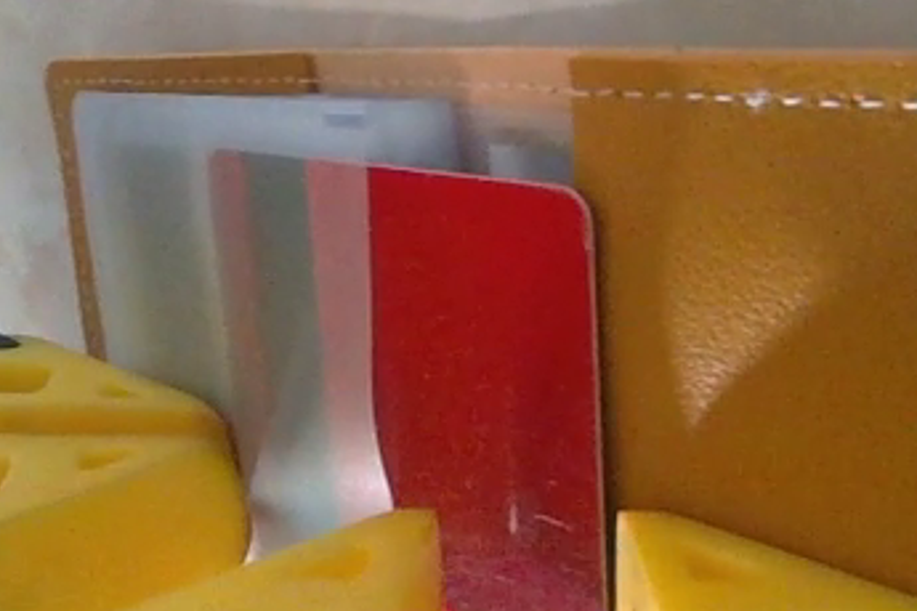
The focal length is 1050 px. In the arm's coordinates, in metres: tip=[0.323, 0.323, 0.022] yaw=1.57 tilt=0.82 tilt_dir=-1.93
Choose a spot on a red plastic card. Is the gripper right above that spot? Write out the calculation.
Red plastic card: at (479, 370)
Going straight down, the gripper lands at: (556, 553)
Error right in the picture ≈ -0.010 m
Error up in the picture ≈ 0.016 m
Picture right, in the arm's axes = (cos(yaw), sin(yaw)) = (cos(1.57), sin(1.57)) = (0.001, 1.000)
Picture up, in the arm's axes = (-sin(yaw), cos(yaw)) = (-1.000, 0.001)
Move = error right · picture right + error up · picture up = -0.010 · (0.001, 1.000) + 0.016 · (-1.000, 0.001) = (-0.016, -0.010) m
Target = tip + move = (0.323, 0.323) + (-0.016, -0.010) = (0.307, 0.313) m
Length of the move = √((-0.016)² + (-0.010)²) = 0.019 m
Lined up (within 0.02 m)? 0.019 < 0.02, so yes
